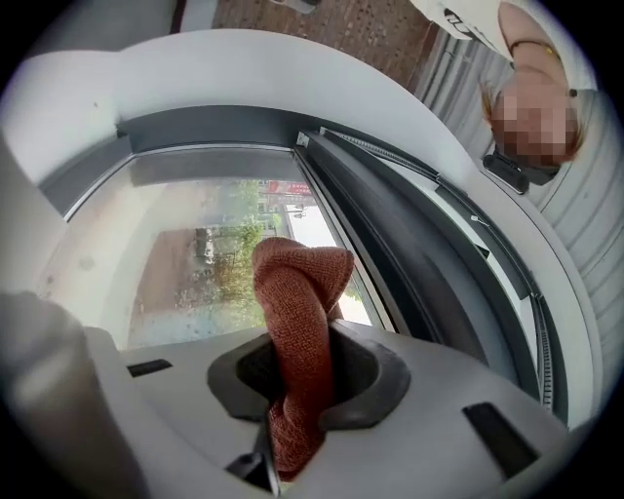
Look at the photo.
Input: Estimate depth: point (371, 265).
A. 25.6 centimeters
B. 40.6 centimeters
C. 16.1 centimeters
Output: C.
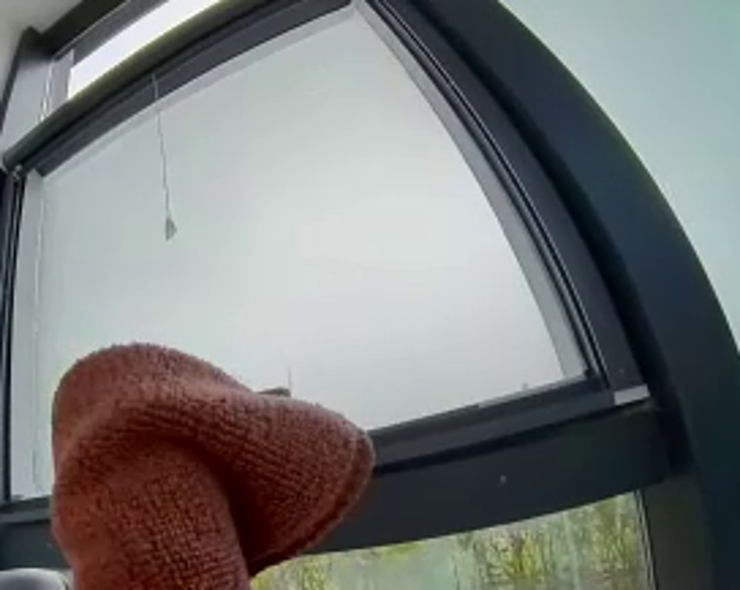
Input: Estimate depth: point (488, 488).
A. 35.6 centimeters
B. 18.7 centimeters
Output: A.
